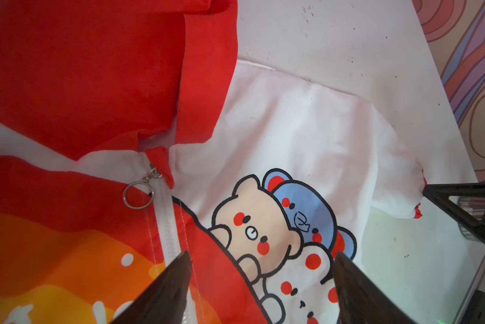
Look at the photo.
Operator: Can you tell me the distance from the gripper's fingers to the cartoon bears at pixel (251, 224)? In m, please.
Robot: 0.085
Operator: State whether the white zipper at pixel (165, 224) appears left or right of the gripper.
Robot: left
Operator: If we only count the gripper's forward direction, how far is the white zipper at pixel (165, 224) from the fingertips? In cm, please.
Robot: 4.9
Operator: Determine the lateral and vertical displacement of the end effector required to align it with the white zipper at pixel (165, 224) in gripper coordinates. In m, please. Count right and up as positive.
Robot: [-0.078, -0.025]
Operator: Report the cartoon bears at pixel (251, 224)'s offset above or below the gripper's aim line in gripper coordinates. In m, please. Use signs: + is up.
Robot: -0.047
